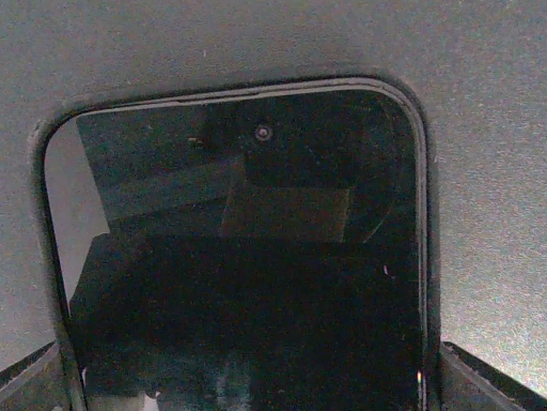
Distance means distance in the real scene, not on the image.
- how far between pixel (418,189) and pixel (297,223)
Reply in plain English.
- That's roughly 2.5 centimetres.
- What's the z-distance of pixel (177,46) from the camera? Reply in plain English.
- It's 8.2 centimetres away.
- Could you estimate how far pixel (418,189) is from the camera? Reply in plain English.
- It's roughly 8.4 centimetres from the lens.
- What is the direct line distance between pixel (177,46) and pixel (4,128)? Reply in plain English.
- Close to 4.0 centimetres.
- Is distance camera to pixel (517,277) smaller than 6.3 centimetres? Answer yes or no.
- No
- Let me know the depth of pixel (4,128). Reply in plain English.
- It's about 8.4 centimetres away.
